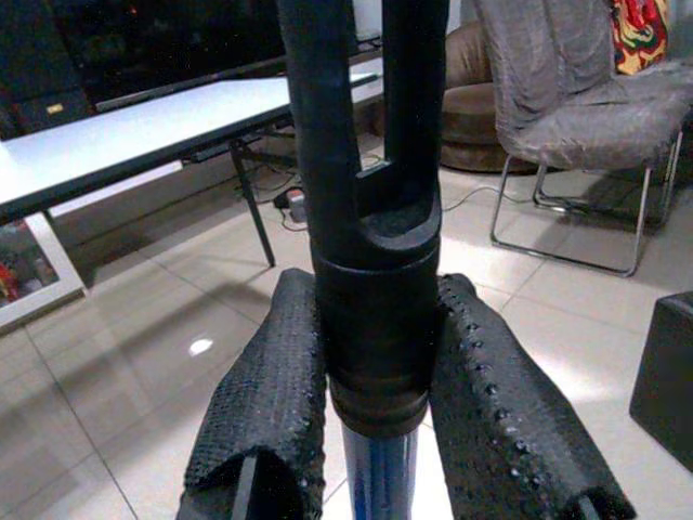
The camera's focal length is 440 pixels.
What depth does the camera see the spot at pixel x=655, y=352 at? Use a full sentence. The picture puts the spot at pixel x=655, y=352 at a depth of 78.9 cm.
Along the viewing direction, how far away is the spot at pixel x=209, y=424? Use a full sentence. The spot at pixel x=209, y=424 has a depth from the camera of 6.1 cm.
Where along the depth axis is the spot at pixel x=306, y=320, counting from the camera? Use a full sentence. From the lens, the spot at pixel x=306, y=320 is about 7.7 cm away.
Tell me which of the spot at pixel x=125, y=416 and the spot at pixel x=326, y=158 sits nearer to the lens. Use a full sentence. Of the spot at pixel x=326, y=158 and the spot at pixel x=125, y=416, the one nearer the lens is the spot at pixel x=326, y=158.
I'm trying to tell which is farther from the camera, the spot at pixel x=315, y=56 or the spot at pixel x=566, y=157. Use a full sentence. Comparing how far the spot at pixel x=315, y=56 and the spot at pixel x=566, y=157 are from the camera, the farther is the spot at pixel x=566, y=157.
